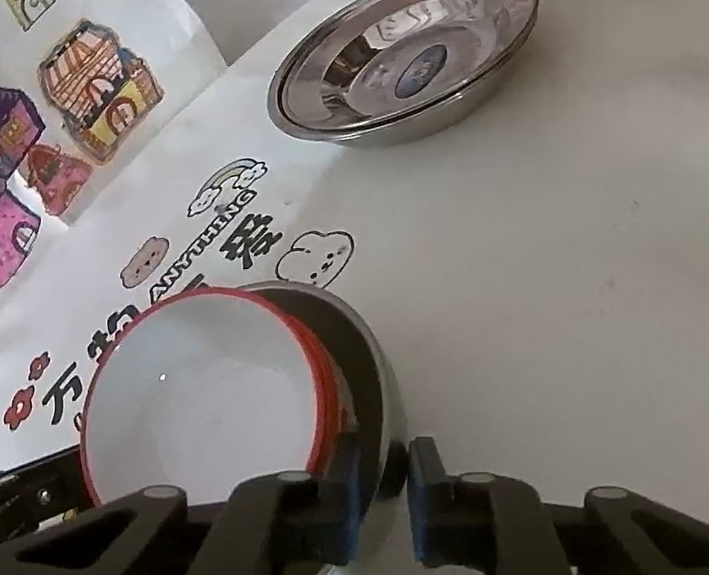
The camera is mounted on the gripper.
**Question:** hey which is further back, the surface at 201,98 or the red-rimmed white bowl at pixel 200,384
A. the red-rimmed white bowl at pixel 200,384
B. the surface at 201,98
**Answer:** B

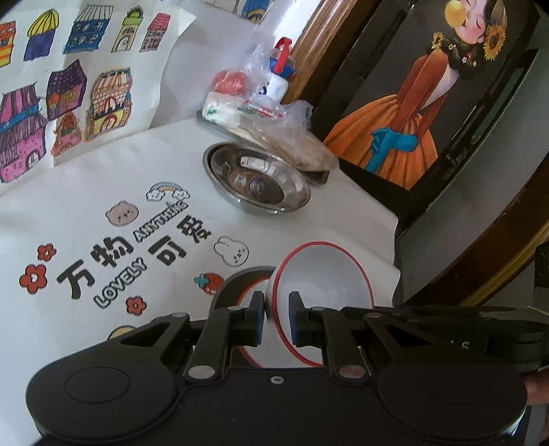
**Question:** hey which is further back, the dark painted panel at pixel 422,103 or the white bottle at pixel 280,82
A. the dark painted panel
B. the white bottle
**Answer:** A

